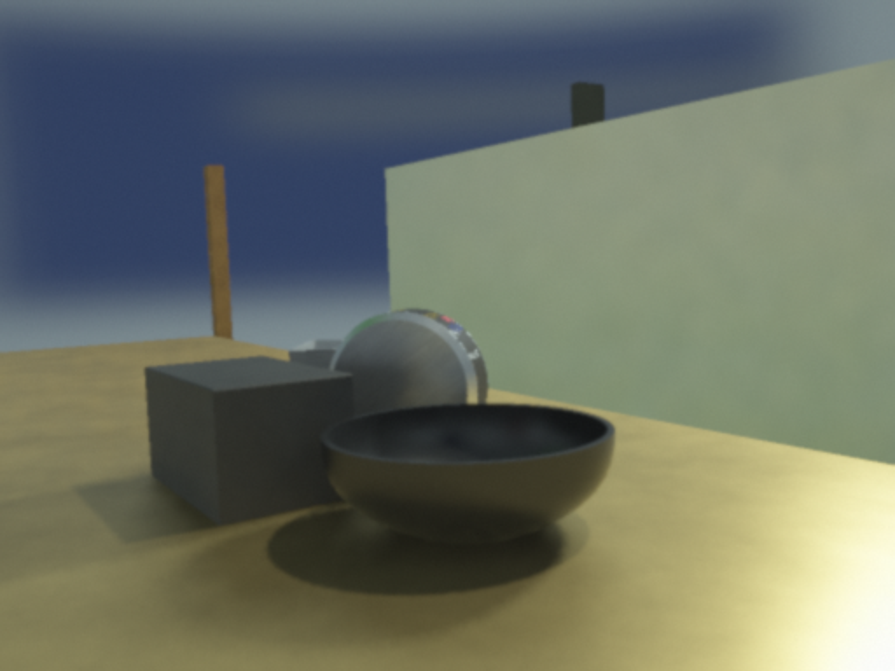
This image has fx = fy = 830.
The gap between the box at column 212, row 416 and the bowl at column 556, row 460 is 0.6 cm.
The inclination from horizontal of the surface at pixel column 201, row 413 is 90°.
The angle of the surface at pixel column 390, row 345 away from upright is 0°.
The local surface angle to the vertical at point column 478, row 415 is 4°.
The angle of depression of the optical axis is 5°.
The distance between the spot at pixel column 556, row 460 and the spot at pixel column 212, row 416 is 15.2 cm.
